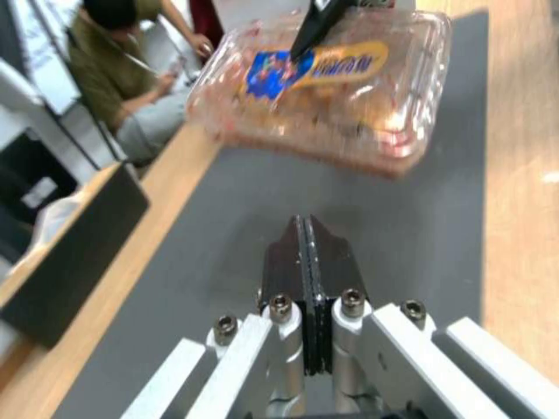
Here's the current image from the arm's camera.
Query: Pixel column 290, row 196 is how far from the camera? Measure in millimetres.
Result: That's 344 mm.
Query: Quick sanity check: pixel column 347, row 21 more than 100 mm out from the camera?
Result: yes
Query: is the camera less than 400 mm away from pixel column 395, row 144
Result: yes
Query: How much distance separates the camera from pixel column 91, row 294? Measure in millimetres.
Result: It's 442 mm away.
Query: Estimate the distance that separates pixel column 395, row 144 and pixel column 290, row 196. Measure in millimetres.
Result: Approximately 179 mm.
